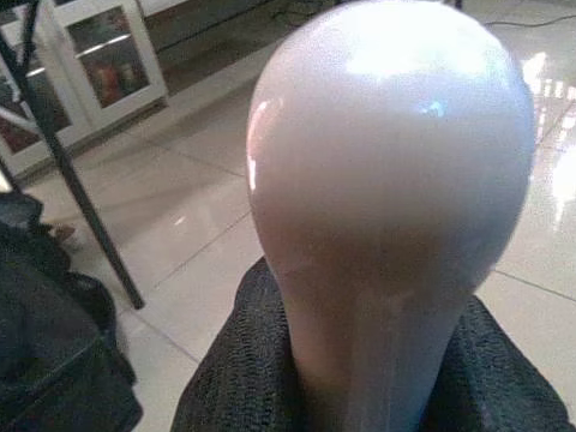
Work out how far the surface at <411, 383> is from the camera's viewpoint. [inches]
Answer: around 2.3 inches
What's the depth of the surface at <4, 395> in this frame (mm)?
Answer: around 673 millimetres
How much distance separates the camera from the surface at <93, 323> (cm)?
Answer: around 80.3 centimetres
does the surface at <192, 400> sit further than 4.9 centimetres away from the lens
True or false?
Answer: true
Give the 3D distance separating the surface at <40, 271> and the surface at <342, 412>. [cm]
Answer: around 99.5 centimetres
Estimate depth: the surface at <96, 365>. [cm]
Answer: around 79.2 centimetres
